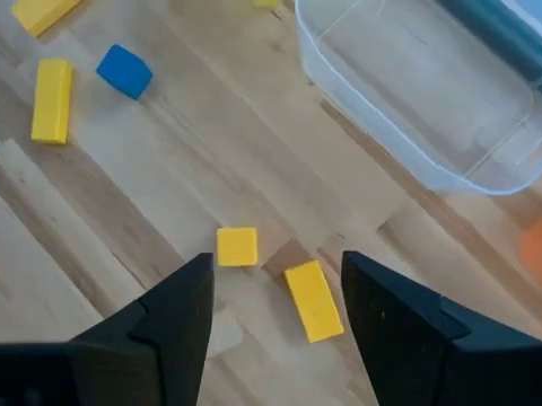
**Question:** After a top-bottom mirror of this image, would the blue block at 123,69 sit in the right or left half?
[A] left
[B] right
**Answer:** [A]

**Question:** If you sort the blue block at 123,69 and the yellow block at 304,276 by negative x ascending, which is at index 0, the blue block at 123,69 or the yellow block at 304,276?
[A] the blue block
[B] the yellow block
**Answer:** [B]

